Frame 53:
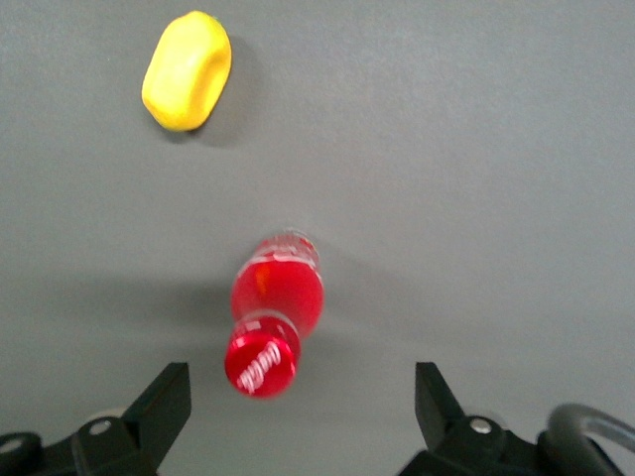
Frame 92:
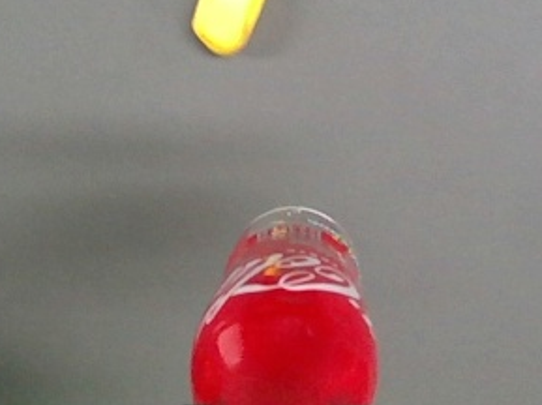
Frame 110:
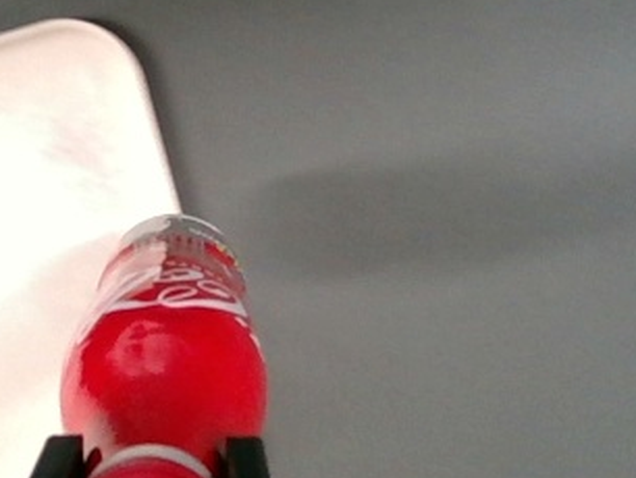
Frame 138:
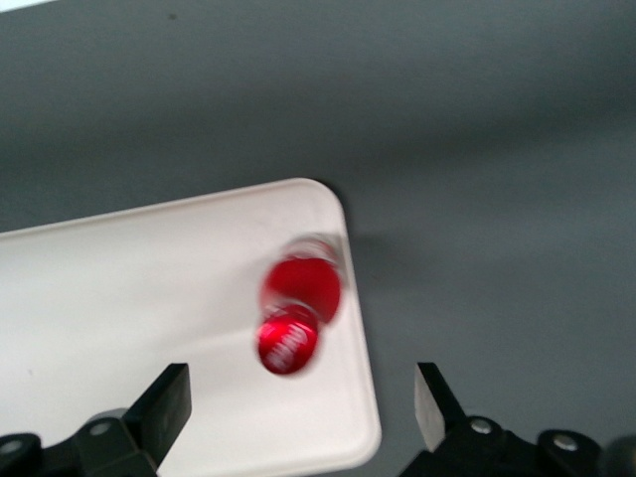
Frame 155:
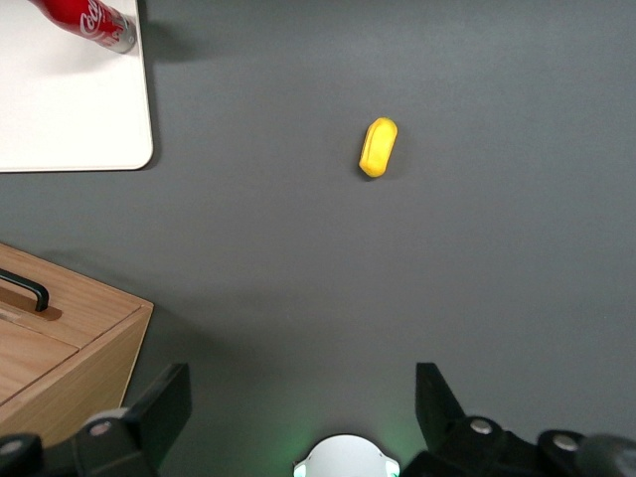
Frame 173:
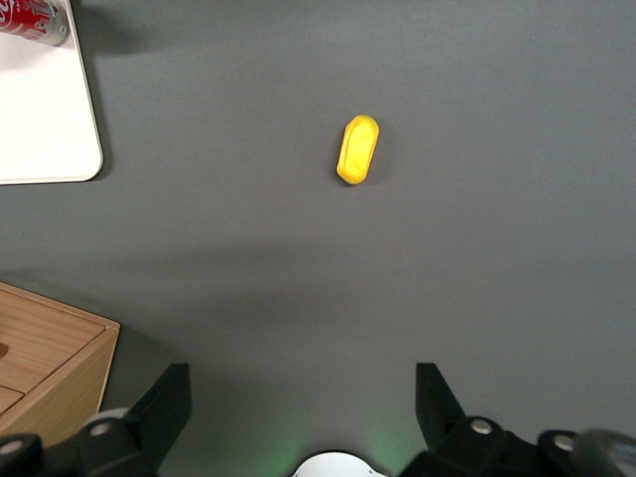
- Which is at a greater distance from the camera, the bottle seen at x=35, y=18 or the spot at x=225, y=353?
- the spot at x=225, y=353
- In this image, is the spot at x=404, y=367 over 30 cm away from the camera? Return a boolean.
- true
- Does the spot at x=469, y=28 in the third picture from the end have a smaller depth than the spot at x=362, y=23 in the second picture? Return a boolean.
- true
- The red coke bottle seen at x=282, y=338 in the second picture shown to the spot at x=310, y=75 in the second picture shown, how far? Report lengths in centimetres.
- ~41.8 cm
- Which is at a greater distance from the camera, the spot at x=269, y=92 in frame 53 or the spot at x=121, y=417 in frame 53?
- the spot at x=269, y=92 in frame 53
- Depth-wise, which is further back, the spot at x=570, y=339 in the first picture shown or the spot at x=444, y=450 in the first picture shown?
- the spot at x=570, y=339 in the first picture shown
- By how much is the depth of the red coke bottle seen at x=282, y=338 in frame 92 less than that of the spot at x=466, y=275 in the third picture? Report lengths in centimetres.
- 23.6 cm
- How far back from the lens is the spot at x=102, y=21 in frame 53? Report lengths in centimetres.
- ~27.9 cm
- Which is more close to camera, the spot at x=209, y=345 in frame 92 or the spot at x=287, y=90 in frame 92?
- the spot at x=209, y=345 in frame 92
